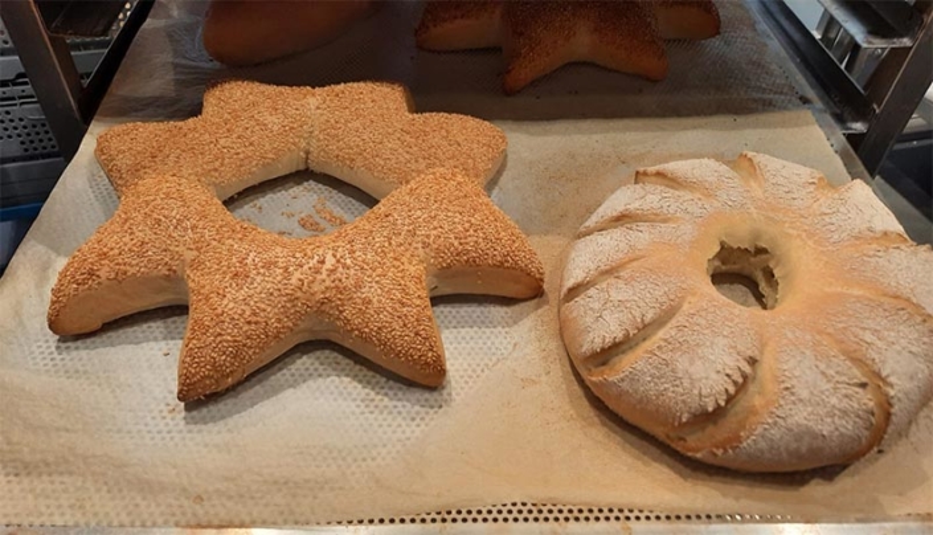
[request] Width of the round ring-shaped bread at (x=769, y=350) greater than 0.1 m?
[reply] Yes
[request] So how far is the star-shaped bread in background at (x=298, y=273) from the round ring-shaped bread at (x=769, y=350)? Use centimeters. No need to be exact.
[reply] 29 cm
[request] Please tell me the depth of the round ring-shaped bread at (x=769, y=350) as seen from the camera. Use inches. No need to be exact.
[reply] 24 in
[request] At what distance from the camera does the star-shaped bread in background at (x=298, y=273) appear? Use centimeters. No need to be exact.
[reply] 64 cm
